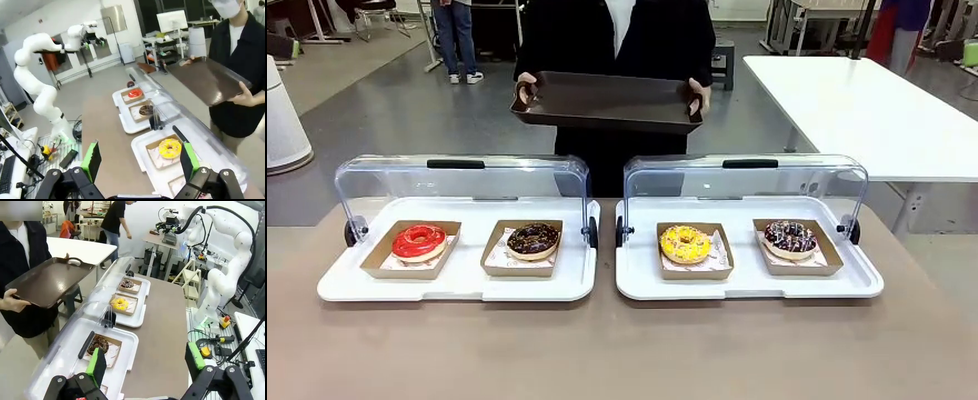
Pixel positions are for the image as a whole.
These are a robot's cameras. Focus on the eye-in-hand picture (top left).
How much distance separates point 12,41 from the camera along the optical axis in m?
2.911

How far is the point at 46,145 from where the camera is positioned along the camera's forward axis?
89.9 cm

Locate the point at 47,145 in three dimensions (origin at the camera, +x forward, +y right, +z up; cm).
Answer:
(98.5, -64.5, -31.8)

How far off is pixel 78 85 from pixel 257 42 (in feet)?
12.946

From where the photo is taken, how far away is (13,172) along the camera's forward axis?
2.399 feet

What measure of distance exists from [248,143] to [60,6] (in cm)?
474.7

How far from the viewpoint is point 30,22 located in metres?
2.959

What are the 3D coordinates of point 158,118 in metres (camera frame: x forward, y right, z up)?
(0.638, 0.107, -0.065)

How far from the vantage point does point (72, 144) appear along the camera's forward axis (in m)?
0.979

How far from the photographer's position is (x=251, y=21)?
14.74 inches

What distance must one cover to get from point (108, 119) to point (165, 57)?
2679 millimetres

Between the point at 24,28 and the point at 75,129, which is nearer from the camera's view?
the point at 75,129

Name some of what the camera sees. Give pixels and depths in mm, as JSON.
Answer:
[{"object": "yellow donut", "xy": [169, 148], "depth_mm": 590}]

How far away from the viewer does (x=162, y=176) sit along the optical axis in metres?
0.509

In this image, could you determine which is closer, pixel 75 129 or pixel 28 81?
pixel 28 81

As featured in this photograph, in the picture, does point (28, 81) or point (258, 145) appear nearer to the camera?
point (28, 81)

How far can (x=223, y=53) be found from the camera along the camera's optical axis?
541mm

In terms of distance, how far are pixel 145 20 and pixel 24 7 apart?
10.818 feet
